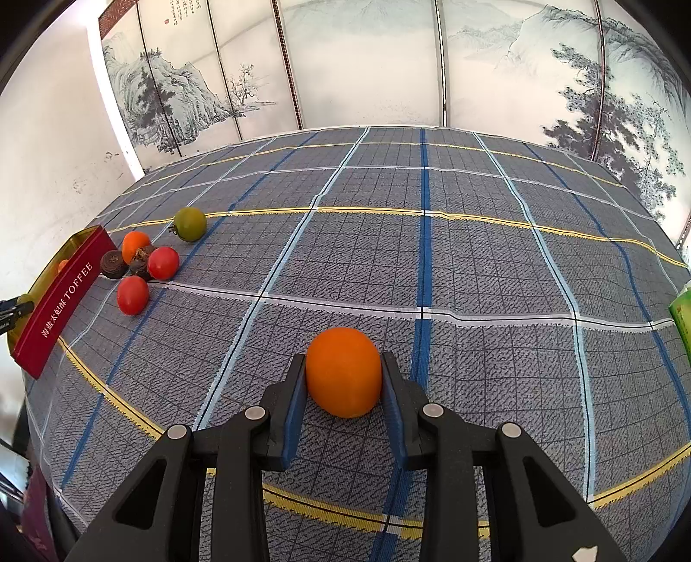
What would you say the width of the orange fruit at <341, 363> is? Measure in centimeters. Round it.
3 centimeters
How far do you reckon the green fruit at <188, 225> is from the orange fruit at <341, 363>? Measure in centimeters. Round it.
22 centimeters
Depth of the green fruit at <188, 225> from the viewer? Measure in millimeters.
224 millimeters
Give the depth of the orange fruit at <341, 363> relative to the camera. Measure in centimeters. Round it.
10 centimeters
